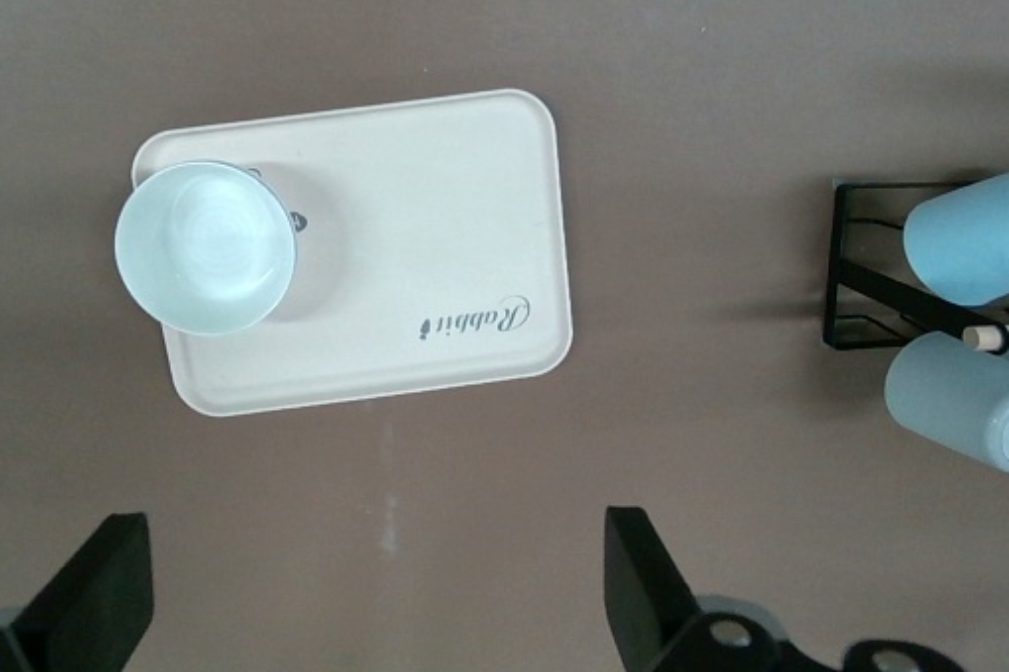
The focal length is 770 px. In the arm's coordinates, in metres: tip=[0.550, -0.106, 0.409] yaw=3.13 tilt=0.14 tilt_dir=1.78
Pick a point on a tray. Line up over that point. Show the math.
Tray: pixel (445, 226)
Where the gripper would land: (397, 192)
Offset right in the image ≈ 0.034 m
Offset up in the image ≈ -0.027 m
Image right, in the arm's axes = (cos(yaw), sin(yaw)) = (cos(3.13), sin(3.13)) = (-1.000, 0.012)
Image up, in the arm's axes = (-sin(yaw), cos(yaw)) = (-0.012, -1.000)
Move = offset right * image right + offset up * image up = 0.034 * (-1.000, 0.012) + (-0.027) * (-0.012, -1.000) = (-0.034, 0.027) m
Goal = tip + move = (0.550, -0.106) + (-0.034, 0.027) = (0.516, -0.079) m
Length of the move = sqrt((-0.034)^2 + 0.027^2) = 0.043 m
Already lined up (within 0.02 m)? 0.043 >= 0.02, so no
